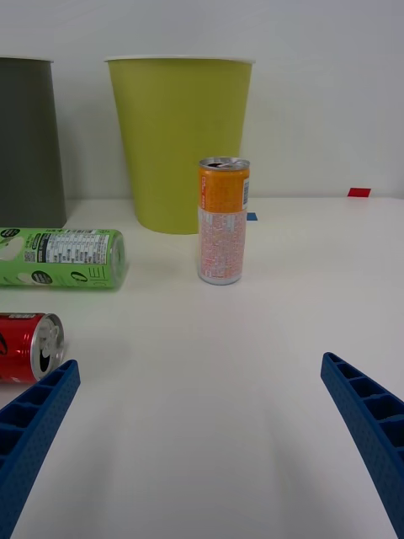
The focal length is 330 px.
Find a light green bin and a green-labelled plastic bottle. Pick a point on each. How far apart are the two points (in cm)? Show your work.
Light green bin: at (182, 143), depth ~ 42.5 cm
Green-labelled plastic bottle: at (63, 257), depth ~ 33.6 cm
Gap in the image plane ~ 19.0 cm
Depth gap = 42.5 - 33.6 = 8.9 cm
Straight-line distance = sqrt(gap in the image plane**2 + depth gap**2) = sqrt(19.0**2 + 8.9**2) = 21.0 cm
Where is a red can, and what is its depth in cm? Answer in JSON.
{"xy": [30, 346], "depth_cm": 22.9}
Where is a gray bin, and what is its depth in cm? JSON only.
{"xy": [30, 143], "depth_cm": 42.9}
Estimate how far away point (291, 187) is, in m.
0.657
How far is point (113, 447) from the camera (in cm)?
21.3
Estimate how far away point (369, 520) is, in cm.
17.9
